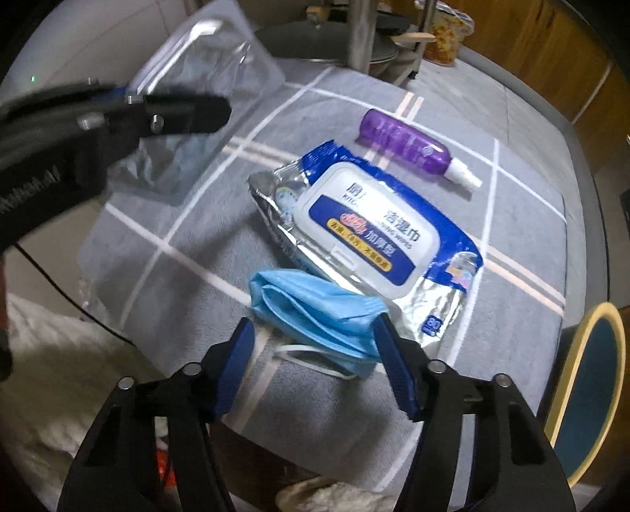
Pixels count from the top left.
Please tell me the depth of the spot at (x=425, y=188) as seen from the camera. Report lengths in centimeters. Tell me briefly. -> The spot at (x=425, y=188) is at a depth of 20 centimeters.
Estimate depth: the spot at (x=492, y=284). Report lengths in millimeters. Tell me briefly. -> The range from the camera to the spot at (x=492, y=284) is 168 millimeters.
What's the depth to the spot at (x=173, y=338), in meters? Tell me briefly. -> The z-distance from the camera to the spot at (x=173, y=338) is 0.15 meters.
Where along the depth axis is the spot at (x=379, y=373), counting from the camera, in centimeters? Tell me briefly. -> From where the picture was taken, the spot at (x=379, y=373) is about 15 centimeters away.
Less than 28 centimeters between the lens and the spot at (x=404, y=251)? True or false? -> true
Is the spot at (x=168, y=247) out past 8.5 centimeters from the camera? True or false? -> true
